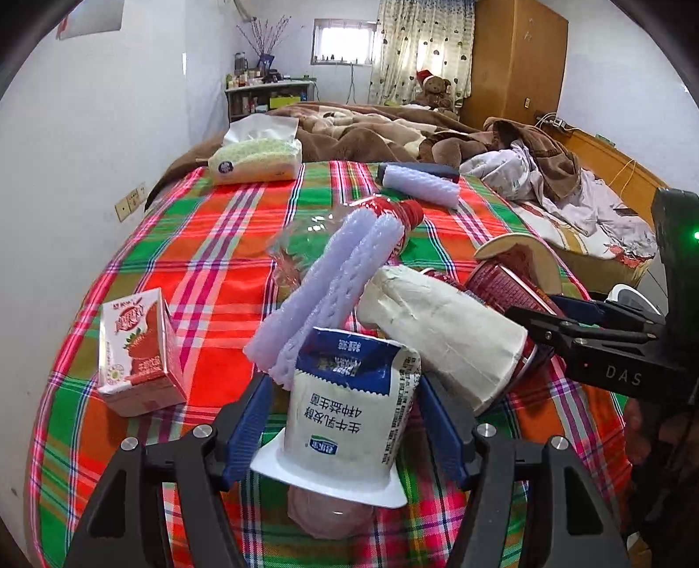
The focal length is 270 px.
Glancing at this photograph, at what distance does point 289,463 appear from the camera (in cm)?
8.2

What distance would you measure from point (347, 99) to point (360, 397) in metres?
2.698

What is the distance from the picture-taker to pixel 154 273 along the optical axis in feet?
0.689

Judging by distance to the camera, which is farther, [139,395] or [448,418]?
[139,395]

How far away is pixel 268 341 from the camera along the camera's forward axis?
0.132 metres

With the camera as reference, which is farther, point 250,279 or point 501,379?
point 250,279

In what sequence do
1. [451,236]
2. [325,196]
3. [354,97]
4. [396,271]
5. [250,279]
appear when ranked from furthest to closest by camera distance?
[354,97] > [325,196] > [451,236] > [250,279] > [396,271]

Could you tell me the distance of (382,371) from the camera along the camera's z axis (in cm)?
9.1

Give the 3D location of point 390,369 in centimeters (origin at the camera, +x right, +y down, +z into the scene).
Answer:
(1.5, 3.0, 9.2)

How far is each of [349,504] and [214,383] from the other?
0.109 meters

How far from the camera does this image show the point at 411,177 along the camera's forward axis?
1.105 ft

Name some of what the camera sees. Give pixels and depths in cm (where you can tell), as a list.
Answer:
- plaid cloth (209, 262): 22.6 cm
- strawberry milk carton (134, 354): 11.4 cm
- lilac foam net (327, 277)
- upside-down white-and-blue yogurt cup (350, 407): 8.7 cm

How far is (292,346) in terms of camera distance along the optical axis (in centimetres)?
12.8

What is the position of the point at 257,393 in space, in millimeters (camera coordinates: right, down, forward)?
(-35, 40, 92)

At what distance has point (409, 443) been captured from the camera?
0.416 ft

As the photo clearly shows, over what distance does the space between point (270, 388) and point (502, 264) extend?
0.170 m

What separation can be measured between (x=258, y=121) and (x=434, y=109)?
7.375 feet

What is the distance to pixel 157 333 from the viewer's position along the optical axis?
12.6cm
